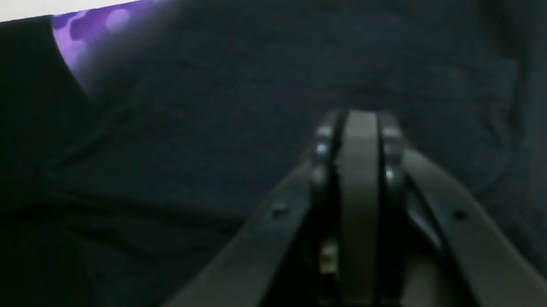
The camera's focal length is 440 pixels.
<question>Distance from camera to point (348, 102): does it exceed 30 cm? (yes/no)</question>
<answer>no</answer>
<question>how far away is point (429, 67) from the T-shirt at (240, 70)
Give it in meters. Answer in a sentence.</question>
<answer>The direct distance between the T-shirt at (240, 70) and point (429, 67) works out to 0.082 m.</answer>
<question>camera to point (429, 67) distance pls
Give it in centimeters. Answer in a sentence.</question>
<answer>The distance between the lens and point (429, 67) is 18.1 cm.</answer>
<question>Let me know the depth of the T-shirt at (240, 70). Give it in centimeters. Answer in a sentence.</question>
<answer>Along the camera's viewing axis, the T-shirt at (240, 70) is 20.0 cm out.</answer>
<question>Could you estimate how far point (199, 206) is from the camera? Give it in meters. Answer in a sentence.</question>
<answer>In this image, the depth of point (199, 206) is roughly 0.185 m.</answer>
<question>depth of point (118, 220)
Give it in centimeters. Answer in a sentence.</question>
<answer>Measured from the camera, point (118, 220) is 19.3 cm away.</answer>
